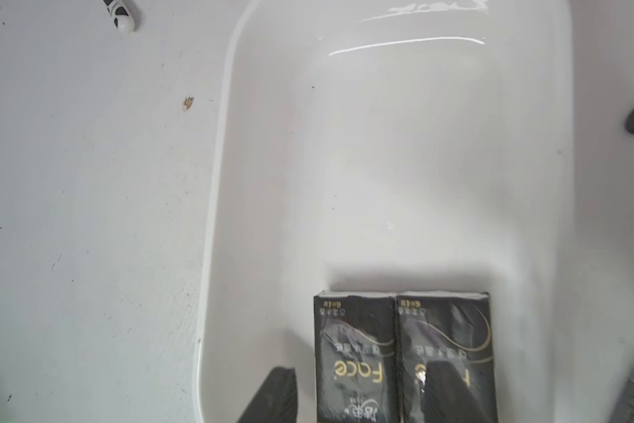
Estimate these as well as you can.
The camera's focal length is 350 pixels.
Suppose a hand presses on the camera-view left side of the black-and-white handle @ [123, 20] and shoves it sideways; will the black-and-white handle @ [123, 20] go toward the gripper or away from the gripper?
toward the gripper
For the quickest grab of the black-and-white handle @ [123, 20], should the gripper parked at the right or left edge of the picture be used?
left
